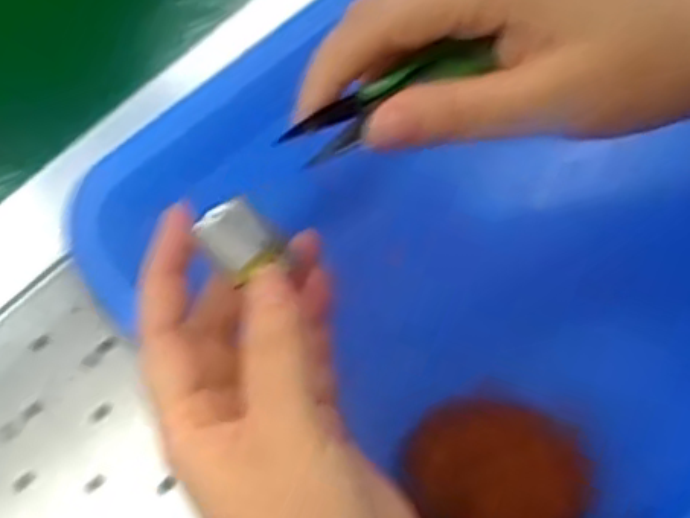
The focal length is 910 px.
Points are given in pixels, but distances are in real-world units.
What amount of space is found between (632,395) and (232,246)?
0.597 feet

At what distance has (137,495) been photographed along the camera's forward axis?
347 millimetres

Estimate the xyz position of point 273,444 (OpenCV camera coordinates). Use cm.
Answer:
(-2.1, 5.2, 25.7)

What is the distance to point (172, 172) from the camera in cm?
36.5

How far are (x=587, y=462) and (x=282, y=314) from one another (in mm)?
151

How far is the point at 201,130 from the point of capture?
0.37 metres

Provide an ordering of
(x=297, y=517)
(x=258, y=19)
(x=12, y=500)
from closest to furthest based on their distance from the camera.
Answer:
(x=297, y=517) → (x=12, y=500) → (x=258, y=19)

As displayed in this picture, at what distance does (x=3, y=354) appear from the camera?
363 millimetres

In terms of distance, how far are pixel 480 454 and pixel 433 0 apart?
0.18 metres

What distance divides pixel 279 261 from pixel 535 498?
0.461 ft

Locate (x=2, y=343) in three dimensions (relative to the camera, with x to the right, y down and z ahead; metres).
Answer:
(-0.141, 0.035, 0.364)

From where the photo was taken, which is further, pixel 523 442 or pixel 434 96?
pixel 523 442

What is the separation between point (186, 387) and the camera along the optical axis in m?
0.28

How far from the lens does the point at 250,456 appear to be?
10.19 inches

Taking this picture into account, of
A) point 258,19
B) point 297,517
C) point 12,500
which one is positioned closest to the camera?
point 297,517

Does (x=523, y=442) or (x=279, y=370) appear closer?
(x=279, y=370)

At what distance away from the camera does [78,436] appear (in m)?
0.35

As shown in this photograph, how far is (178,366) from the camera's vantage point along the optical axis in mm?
283

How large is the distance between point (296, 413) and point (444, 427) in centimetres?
10.9

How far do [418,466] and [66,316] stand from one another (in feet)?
0.51

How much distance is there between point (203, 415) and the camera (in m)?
0.28

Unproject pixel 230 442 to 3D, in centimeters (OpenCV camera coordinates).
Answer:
(-3.4, 5.4, 26.6)

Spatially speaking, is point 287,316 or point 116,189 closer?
point 287,316
